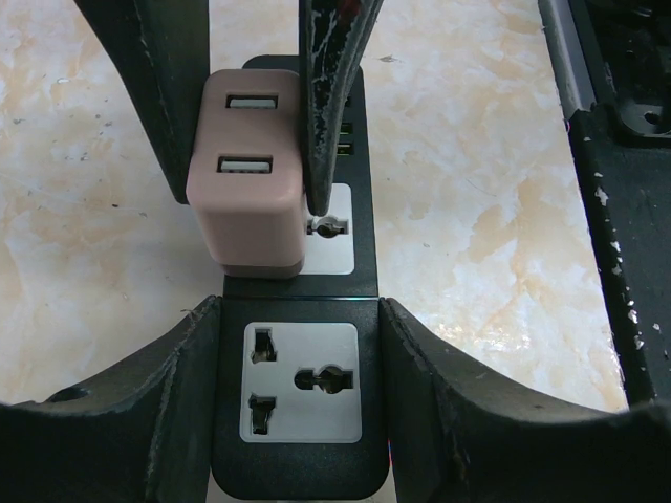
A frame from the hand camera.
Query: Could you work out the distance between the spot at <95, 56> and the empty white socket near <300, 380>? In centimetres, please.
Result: Somewhere around 20.0 cm.
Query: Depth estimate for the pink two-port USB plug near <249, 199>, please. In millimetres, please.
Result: It's roughly 97 mm from the lens.
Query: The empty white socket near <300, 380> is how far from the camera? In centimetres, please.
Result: It's 13.1 cm away.
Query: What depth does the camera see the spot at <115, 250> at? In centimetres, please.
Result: I'd say 17.6 cm.
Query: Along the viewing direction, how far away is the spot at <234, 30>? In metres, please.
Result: 0.237 m from the camera.
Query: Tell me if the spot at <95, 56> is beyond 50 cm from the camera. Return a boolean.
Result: false
